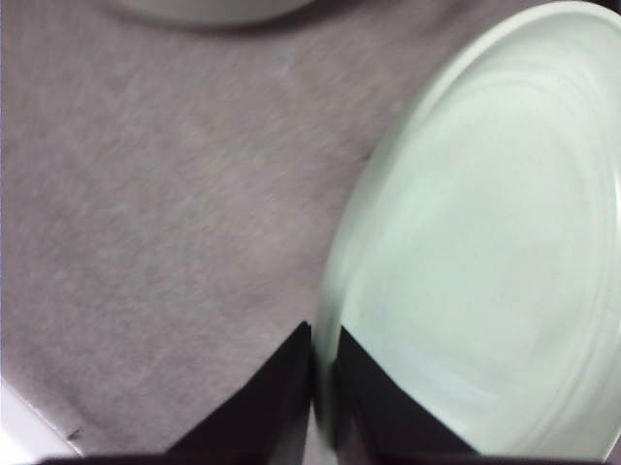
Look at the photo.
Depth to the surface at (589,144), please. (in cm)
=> 18.2 cm
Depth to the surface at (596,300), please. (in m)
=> 0.213 m
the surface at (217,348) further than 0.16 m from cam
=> Yes
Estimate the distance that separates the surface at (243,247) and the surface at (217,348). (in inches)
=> 2.5 in
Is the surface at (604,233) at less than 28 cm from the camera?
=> Yes
